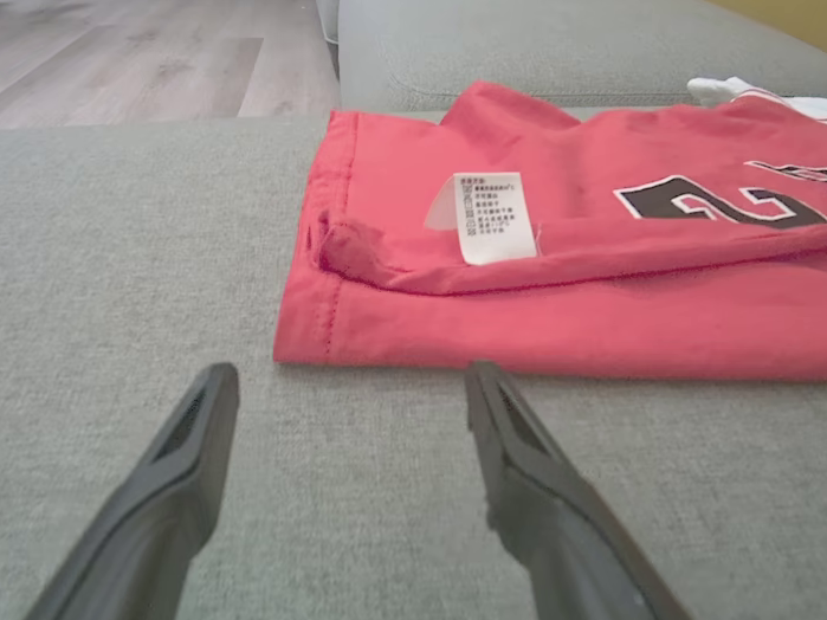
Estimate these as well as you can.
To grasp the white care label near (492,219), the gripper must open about 2.5 cm.
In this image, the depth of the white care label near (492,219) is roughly 20.1 cm.
